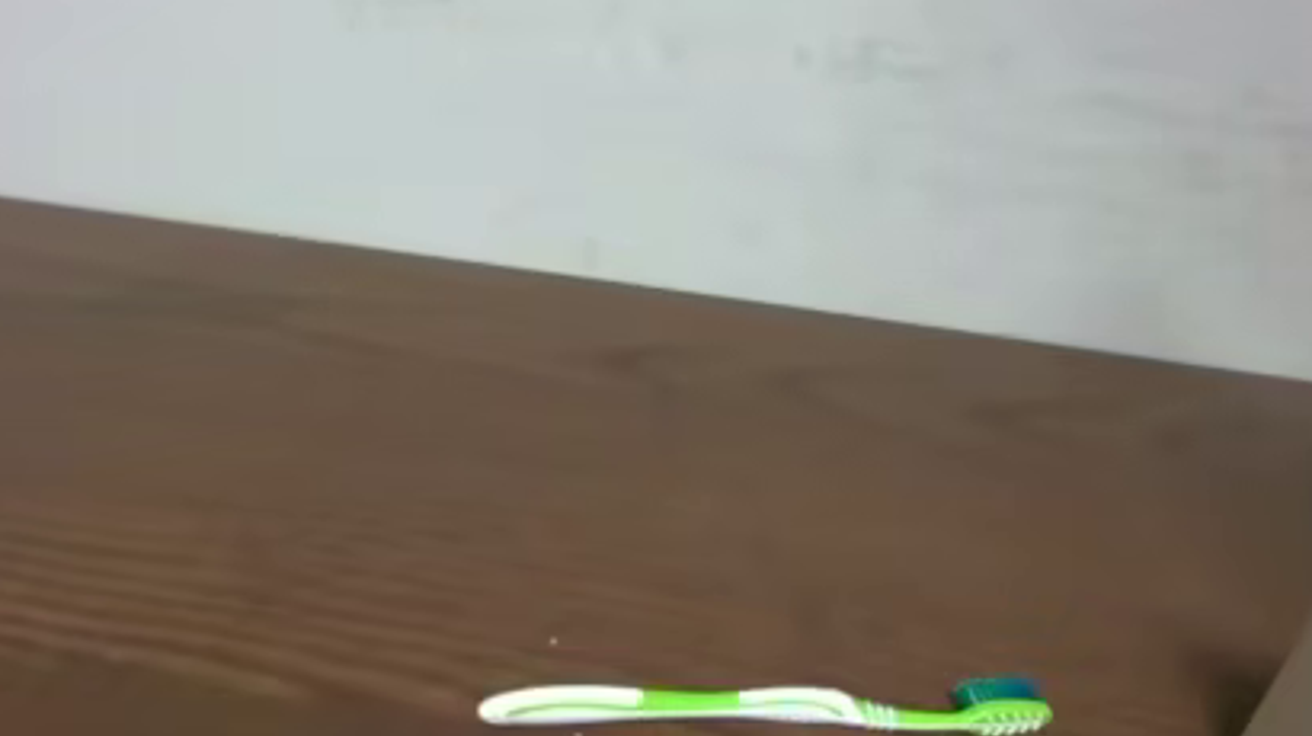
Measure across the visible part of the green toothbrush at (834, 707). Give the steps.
True span: about 18.7 cm
Edges: (481, 707), (1048, 707)
Apparent span = 1048 - 481 = 567 px
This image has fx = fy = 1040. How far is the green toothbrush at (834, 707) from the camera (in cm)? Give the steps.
Depth = focal length * true span / apparent span = 1040 * 18.7 / 567 = 34.3 cm
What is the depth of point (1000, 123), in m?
0.553
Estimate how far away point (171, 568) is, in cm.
35.7
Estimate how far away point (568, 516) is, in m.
0.414
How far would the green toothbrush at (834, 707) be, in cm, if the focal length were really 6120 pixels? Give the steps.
Depth = focal length * true span / apparent span = 6120 * 18.7 / 567 = 201.8 cm
